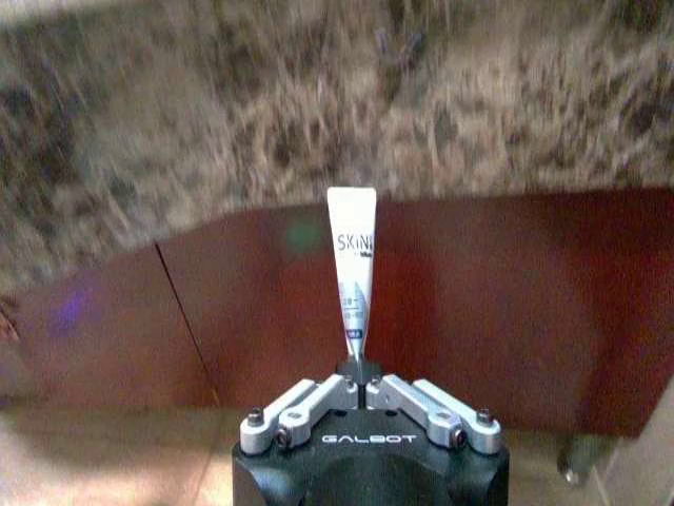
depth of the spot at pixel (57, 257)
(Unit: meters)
Around 0.340 meters.
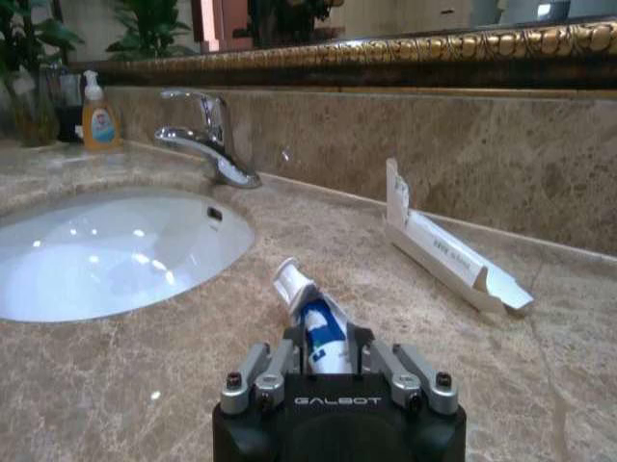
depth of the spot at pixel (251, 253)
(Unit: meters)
Around 0.359 meters.
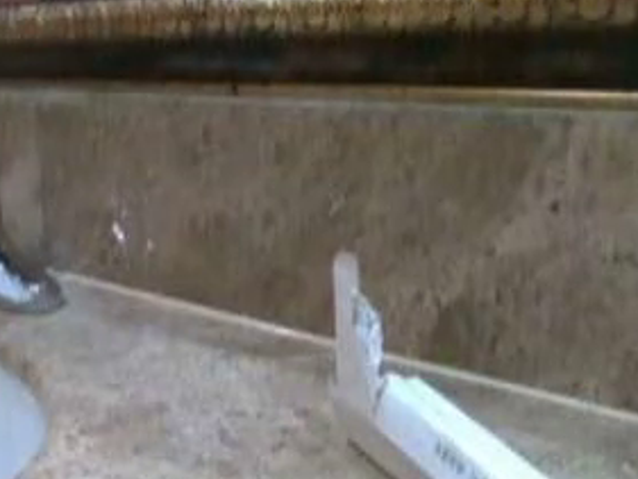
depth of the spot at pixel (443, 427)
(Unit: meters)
Around 0.327 meters.
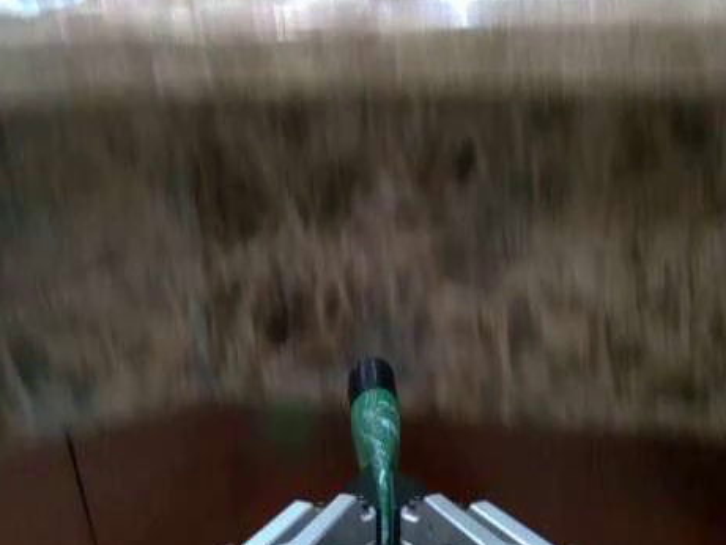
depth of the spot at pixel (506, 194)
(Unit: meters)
Around 0.300 meters.
